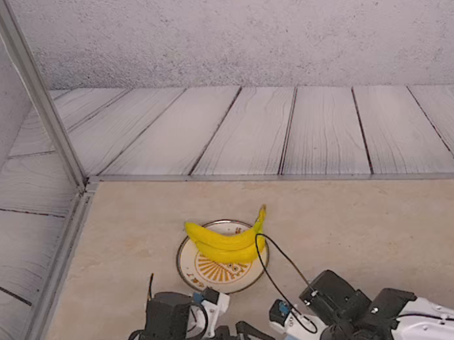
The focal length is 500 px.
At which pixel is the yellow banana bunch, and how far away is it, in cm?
(240, 247), 104.1 cm
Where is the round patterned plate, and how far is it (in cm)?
(201, 270), 105.5 cm
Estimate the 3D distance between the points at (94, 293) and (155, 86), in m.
0.461
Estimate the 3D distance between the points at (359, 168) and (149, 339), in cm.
72.7
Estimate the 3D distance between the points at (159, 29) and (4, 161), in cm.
39.8
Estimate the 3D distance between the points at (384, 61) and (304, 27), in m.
0.186
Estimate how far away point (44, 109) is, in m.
1.081
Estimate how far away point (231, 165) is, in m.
1.247
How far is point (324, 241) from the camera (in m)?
1.111
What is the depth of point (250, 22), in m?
0.976
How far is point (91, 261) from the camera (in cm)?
108.7
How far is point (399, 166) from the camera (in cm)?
125.7
